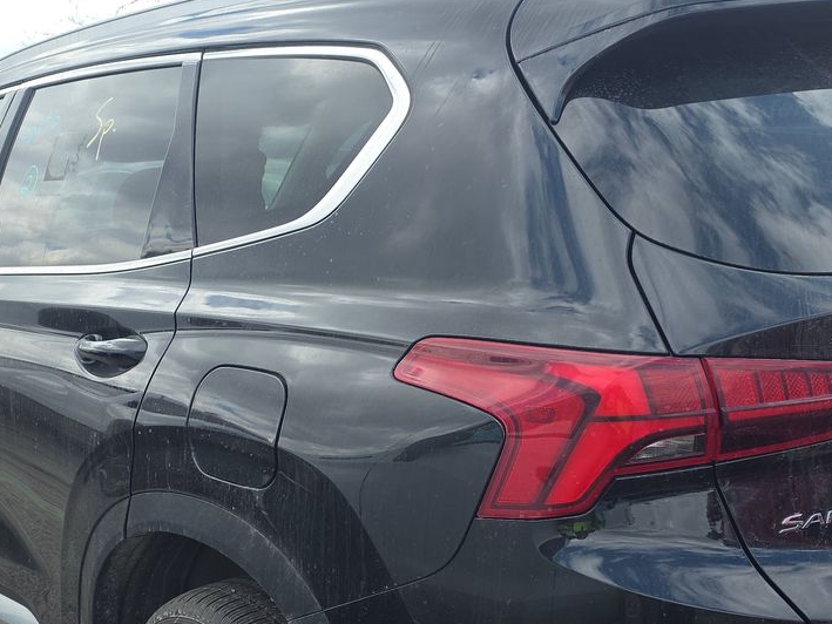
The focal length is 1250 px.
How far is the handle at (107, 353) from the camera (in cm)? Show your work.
Edges: (75, 351), (146, 353)
Real size: about 11.6 cm
Size in pixels = sqrt((146 - 75)^2 + (353 - 351)^2) = 71 px
Distance from the camera = focal length * real size / size in pixels = 1250 * 11.6 / 71 = 204.2 cm
